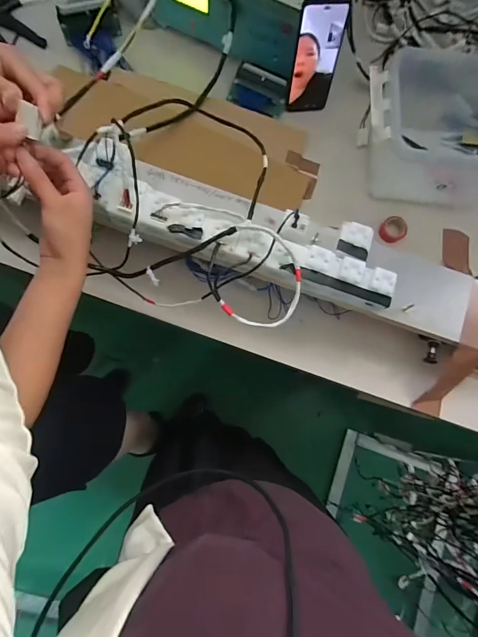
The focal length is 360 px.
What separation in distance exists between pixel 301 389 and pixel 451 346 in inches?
39.96

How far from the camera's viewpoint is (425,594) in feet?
4.280

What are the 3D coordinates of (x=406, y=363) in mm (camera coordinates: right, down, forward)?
(273, 74, 578)

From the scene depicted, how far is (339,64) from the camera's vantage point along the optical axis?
0.673 meters

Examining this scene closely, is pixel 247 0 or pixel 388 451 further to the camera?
pixel 388 451

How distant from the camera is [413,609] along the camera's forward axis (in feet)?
4.314

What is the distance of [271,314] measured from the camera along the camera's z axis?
59.0cm

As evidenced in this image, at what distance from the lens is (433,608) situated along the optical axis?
4.187 feet

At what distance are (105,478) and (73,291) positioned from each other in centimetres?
64.5

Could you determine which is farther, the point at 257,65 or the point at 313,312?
the point at 257,65

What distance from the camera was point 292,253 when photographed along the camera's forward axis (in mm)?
492

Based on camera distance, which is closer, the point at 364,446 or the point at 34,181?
the point at 34,181

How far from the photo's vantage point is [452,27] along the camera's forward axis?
757mm

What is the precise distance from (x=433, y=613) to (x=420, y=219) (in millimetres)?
1444

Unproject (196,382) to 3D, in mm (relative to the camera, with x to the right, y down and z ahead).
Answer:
(-177, 271, 1488)

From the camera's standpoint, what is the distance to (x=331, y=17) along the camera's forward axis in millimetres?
573

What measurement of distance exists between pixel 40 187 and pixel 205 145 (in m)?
0.407

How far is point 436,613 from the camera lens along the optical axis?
126.5 cm

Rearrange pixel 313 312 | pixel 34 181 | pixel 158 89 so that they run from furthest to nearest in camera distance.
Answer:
1. pixel 158 89
2. pixel 313 312
3. pixel 34 181

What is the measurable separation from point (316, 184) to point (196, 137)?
0.243 m

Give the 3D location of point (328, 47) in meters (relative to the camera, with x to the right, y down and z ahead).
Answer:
(0.150, -0.452, 0.610)

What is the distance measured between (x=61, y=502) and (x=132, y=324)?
81.1 cm

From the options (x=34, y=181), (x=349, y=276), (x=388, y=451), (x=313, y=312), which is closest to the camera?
(x=34, y=181)
